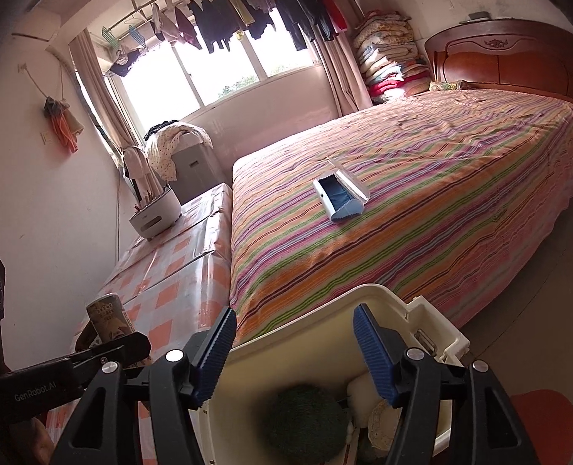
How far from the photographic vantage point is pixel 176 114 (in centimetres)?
227.8

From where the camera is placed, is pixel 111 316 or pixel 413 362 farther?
pixel 111 316

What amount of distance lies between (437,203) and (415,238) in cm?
7.0

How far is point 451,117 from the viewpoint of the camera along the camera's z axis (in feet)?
2.060

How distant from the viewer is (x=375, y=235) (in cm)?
30.1

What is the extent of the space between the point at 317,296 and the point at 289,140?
116.3cm

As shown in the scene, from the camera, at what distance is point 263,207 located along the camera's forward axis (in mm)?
526

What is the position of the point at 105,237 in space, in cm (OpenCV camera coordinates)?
(-101.6, 0.5, 104.3)

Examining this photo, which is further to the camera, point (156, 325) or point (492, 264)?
point (492, 264)

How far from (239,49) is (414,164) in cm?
278.2

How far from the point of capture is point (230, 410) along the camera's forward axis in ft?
0.645

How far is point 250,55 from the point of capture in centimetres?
219.9

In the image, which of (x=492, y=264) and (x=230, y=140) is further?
(x=230, y=140)

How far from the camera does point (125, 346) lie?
108 millimetres

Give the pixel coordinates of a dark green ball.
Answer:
[304,423]

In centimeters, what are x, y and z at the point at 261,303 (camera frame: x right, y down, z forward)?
(-3.2, 9.1, 29.5)

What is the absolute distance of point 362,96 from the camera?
2266mm

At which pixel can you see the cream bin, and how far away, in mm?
(333, 306), 220 mm

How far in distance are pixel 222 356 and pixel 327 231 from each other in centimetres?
26.4
